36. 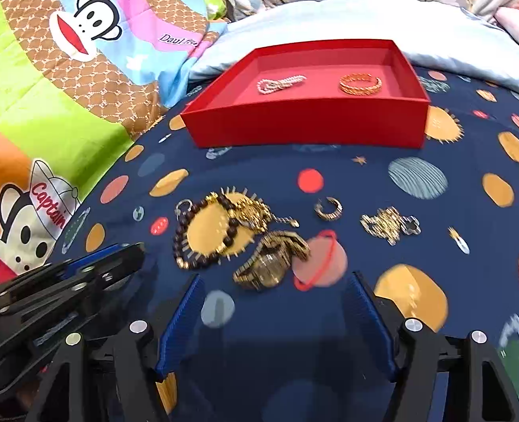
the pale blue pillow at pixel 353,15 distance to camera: 21.1 inches
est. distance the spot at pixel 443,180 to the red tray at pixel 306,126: 5.0 inches
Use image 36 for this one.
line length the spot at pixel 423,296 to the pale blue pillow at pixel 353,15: 31.5 inches
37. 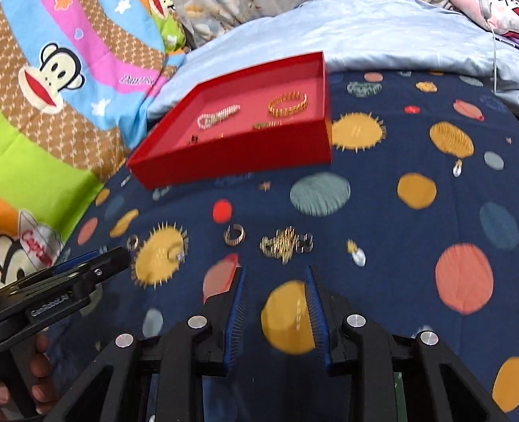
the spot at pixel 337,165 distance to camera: 8.4 inches
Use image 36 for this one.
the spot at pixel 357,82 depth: 11.3 inches
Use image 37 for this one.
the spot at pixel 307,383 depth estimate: 4.5 inches
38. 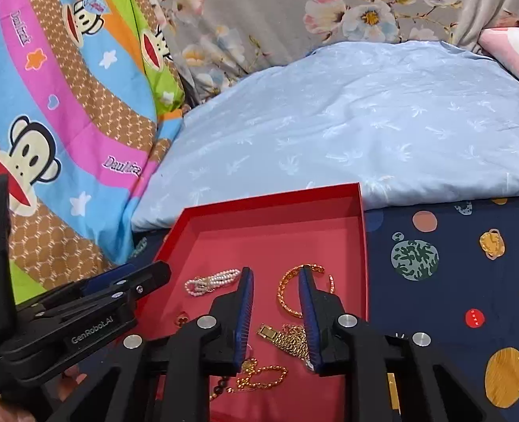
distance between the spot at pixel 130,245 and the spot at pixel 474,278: 20.5 inches
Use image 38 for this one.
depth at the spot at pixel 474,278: 6.3 inches
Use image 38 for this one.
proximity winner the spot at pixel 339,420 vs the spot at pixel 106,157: The spot at pixel 339,420
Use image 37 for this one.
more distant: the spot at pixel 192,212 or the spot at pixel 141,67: The spot at pixel 141,67
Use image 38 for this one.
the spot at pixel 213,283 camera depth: 10.7 inches
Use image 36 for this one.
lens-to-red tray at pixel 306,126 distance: 8.1 inches
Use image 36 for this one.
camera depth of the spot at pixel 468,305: 3.8 inches
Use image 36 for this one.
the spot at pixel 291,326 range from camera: 5.1 inches
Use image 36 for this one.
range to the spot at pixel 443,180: 6.1 inches
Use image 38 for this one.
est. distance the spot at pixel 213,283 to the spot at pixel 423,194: 10.3 inches
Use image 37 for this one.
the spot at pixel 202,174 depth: 10.3 inches
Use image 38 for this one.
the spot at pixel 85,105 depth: 19.5 inches
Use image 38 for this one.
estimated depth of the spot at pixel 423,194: 9.1 inches
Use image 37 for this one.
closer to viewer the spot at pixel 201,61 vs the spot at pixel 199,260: The spot at pixel 199,260
